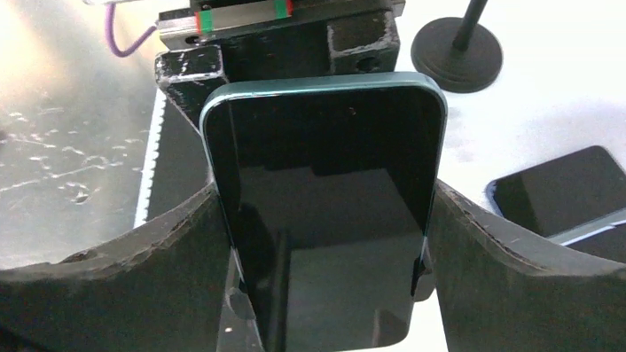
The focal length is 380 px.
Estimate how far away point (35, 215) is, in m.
0.378
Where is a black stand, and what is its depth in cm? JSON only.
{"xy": [460, 63], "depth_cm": 45.7}
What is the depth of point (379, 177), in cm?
12.0
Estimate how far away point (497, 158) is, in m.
0.414
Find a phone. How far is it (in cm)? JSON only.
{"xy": [322, 144], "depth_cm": 11.1}
